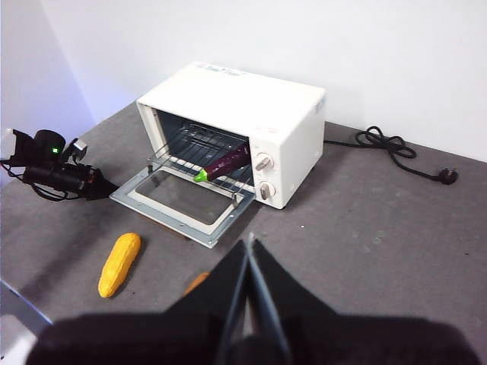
the yellow corn major axis length	13.2 cm
the yellow corn width, estimated	4.8 cm
line length the dark grey table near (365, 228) to the yellow corn near (119, 264)	48.5 cm
